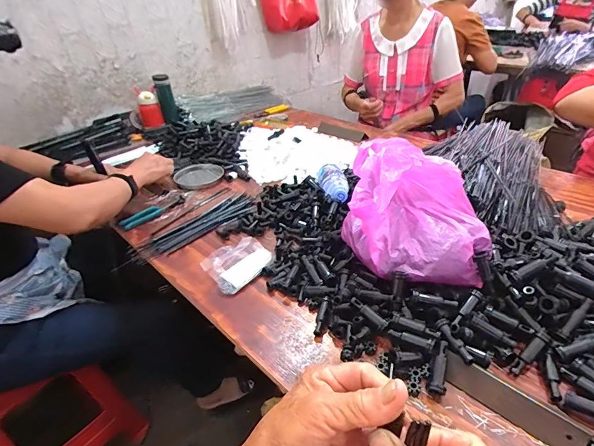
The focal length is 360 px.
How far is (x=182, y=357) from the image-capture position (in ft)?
3.805

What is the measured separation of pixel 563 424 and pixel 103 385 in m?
1.062

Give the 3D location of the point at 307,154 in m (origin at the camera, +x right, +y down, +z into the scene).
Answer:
(0.032, -0.193, 1.042)

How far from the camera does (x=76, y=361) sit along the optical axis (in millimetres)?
892

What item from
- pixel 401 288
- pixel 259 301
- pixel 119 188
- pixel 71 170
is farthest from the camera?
pixel 71 170

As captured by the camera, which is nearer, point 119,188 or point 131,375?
point 119,188

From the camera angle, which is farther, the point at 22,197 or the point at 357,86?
the point at 357,86

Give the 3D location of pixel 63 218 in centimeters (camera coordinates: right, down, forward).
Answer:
(-44.7, -0.6, 70.4)

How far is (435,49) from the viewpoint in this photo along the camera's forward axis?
1327 millimetres

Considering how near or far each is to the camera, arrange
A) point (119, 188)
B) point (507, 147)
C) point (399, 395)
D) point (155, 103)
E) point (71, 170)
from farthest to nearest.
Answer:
point (155, 103), point (71, 170), point (507, 147), point (119, 188), point (399, 395)

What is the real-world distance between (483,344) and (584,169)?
90.5cm

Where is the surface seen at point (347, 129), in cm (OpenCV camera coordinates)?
(18.1, -32.4, 127.1)

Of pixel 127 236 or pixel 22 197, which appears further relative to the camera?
pixel 127 236

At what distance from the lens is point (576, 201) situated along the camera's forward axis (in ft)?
2.514

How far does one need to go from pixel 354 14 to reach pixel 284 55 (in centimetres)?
43.1

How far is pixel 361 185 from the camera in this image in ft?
1.922

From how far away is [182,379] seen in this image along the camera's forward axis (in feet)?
3.884

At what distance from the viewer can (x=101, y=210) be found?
747 mm

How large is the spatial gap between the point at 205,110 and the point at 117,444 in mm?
1214

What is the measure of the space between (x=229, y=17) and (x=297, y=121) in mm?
523

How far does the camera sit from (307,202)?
79.7 cm

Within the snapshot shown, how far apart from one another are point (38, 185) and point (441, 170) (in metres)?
0.720

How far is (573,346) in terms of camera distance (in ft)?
1.453
